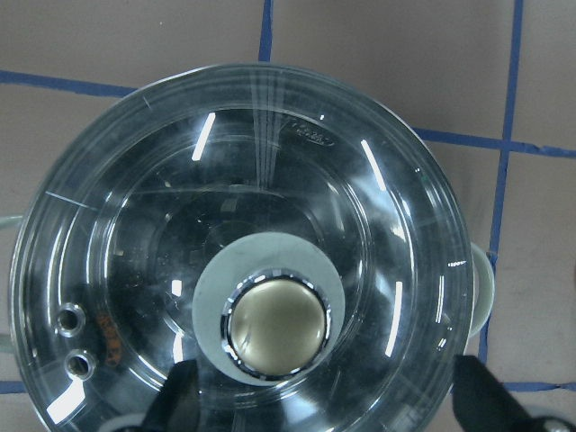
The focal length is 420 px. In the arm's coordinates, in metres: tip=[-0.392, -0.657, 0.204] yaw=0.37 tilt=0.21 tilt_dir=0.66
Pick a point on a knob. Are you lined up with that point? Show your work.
Knob: at (276, 326)
Spot straight below the gripper: (319, 362)
Gap right in the image ≈ -0.018 m
Gap up in the image ≈ 0.015 m
Image right, in the arm's axes = (cos(yaw), sin(yaw)) = (cos(0.37), sin(0.37)) = (0.932, 0.362)
Image up, in the arm's axes = (-sin(yaw), cos(yaw)) = (-0.362, 0.932)
Move = gap right * image right + gap up * image up = -0.018 * (0.932, 0.362) + 0.015 * (-0.362, 0.932) = (-0.022, 0.007) m
New position = tip + move = (-0.392, -0.657) + (-0.022, 0.007) = (-0.414, -0.650) m
Distance to move = sqrt((-0.022)^2 + 0.007^2) = 0.023 m
Lined up (within 0.02 m)? 0.023 >= 0.02, so no
